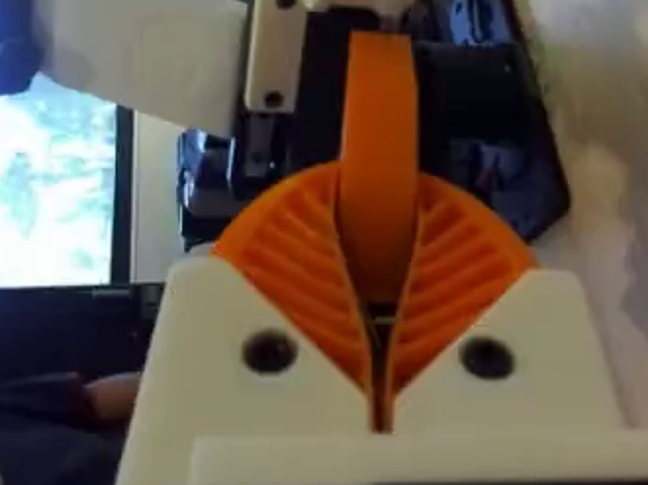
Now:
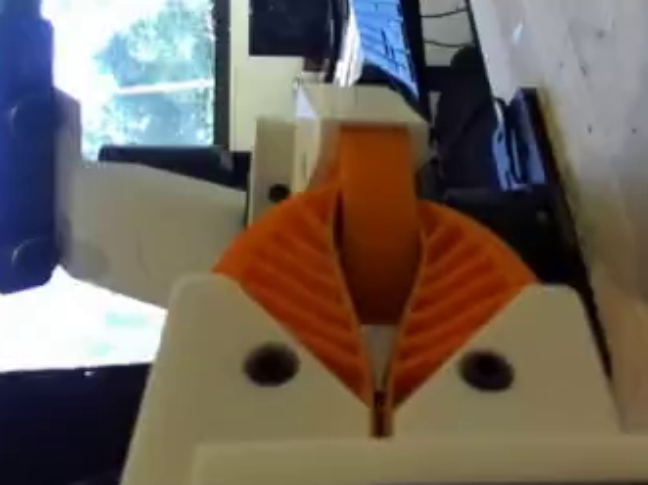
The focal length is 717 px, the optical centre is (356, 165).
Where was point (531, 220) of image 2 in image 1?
[497, 72]
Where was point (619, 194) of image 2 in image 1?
[588, 42]
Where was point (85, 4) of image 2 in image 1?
out of view
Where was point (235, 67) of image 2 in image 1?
hidden
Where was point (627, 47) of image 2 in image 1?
out of view
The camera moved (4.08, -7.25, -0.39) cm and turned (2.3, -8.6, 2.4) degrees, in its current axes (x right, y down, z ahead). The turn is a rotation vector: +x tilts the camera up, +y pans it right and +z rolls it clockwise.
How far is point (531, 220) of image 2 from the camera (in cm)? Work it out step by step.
Same point in image 1: (497, 72)
Lens distortion: small
Corrected for the turn = (497, 72) rotated by (-2.3, 8.6, -2.4) degrees = (608, 90)
Disparity in y = 90 − 220 = -130 px
Pixels from centre = 90 − 165 = -75 px
Depth = (focal length × move down − pixels from centre × move ahead) / disparity = (717 × (-7.25) − (-75) × (-0.39)) / (-130) = (-5198.25 − 29.25) / (-130) = -5227.5 / (-130) = 40.2 cm
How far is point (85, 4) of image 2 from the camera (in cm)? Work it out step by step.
Same point in image 1: out of view, so can't triangulate
Depth by eye ≈ 255.4 cm
